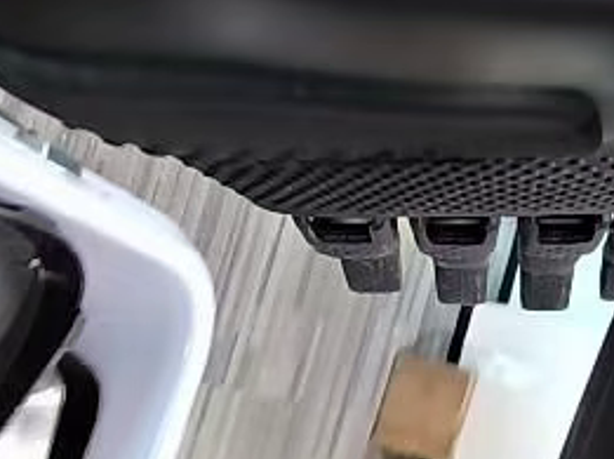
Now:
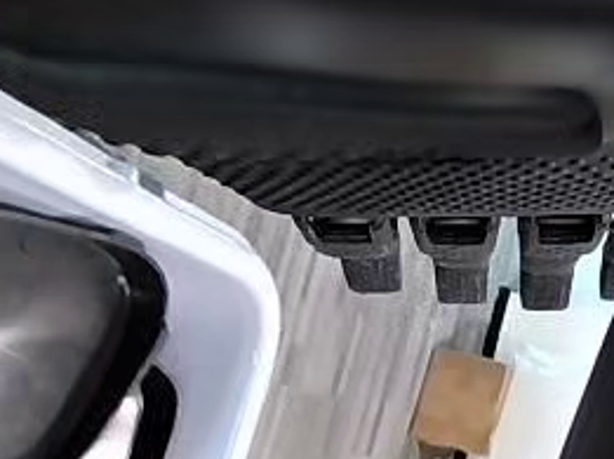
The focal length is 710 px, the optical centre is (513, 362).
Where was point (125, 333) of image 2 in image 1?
[38, 317]
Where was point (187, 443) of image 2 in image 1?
[110, 438]
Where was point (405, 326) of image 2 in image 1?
[367, 330]
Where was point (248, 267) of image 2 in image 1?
[178, 254]
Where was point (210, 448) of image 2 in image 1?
[137, 443]
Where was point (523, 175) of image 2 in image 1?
on the gripper
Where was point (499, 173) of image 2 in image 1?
on the gripper
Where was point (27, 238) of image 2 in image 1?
out of view
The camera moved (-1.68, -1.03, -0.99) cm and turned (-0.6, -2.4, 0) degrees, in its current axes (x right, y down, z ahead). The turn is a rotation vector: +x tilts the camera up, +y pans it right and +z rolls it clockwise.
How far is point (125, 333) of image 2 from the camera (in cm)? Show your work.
Match in image 1: (38, 317)
Lens distortion: small
Corrected for the turn = (38, 317) rotated by (0.6, 2.4, 0) degrees = (80, 311)
Shift in x = 80 - 125 = -45 px
Pixels from centre = 80 - 513 = -433 px
Depth = (focal length * move right - pixels from centre * move ahead) / shift = (710 * (-1.68) - (-433) * (-0.99)) / (-45) = (-1192.8 - 428.67) / (-45) = -1621.47 / (-45) = 36.0 cm
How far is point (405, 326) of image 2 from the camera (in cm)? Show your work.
Match in image 1: (367, 330)
Lens distortion: small
Corrected for the turn = (367, 330) rotated by (0.6, 2.4, 0) degrees = (398, 323)
Shift in x = 398 - 405 = -7 px, too small to triangulate
Depth by eye ≈ 159.9 cm
